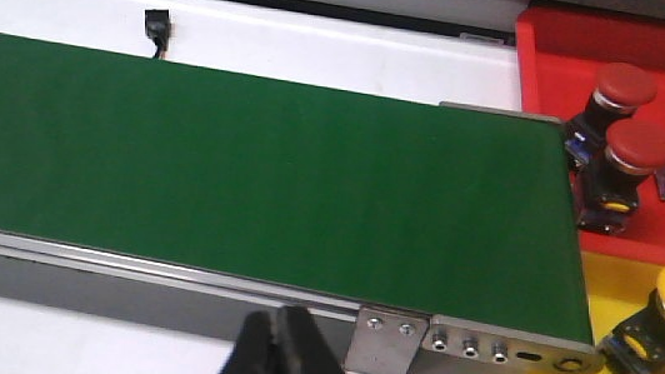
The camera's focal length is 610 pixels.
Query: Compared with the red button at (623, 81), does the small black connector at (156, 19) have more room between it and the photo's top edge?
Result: No
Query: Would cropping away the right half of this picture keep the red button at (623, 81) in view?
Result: No
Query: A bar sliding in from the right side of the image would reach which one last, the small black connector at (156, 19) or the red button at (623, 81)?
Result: The small black connector
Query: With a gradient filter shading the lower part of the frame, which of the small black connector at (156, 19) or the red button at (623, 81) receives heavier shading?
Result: The red button
